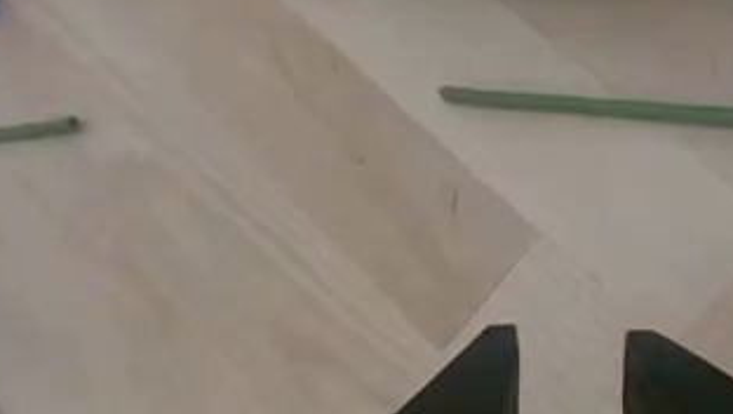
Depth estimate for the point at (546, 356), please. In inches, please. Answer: Around 8.5 in.
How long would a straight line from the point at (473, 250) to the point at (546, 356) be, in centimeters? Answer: Around 3.9 cm.
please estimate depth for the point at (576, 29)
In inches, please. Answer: Around 8.9 in.
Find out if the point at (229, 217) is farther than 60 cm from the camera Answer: No.
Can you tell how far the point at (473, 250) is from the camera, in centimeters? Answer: Around 23.2 cm.
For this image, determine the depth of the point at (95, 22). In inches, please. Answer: Around 12.4 in.
